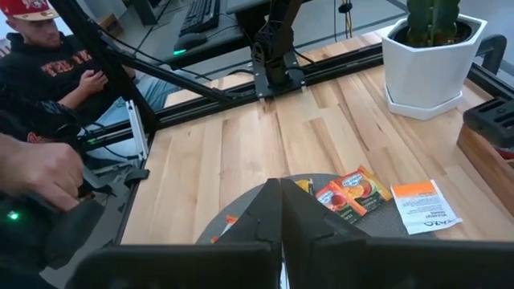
Which of the two, the red-orange Ahmad Tea sachet at column 361, row 187 or the red cap, is further from the camera? Format: JSON
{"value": "red cap"}

Measure the straight-line distance from the red-orange Ahmad Tea sachet at column 361, row 187 to the red cap at column 36, row 13. (Unit: centimeters) Format: JSON
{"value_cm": 130.2}

What's the actual width across the red-orange Ahmad Tea sachet at column 361, row 187 in centimeters? Format: JSON
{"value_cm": 6.6}

